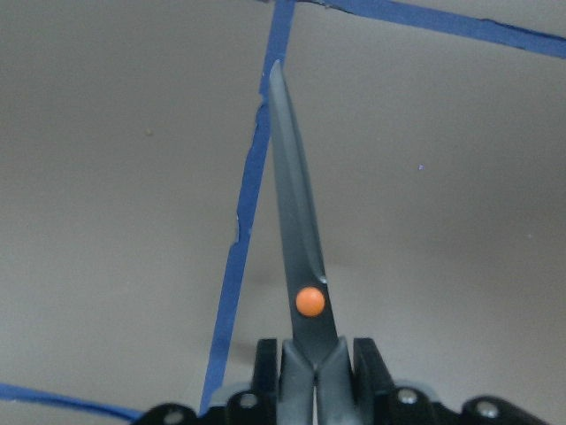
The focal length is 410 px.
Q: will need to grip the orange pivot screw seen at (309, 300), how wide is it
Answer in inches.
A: Approximately 0.4 in.
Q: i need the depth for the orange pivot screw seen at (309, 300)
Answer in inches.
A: That's 5.8 in.
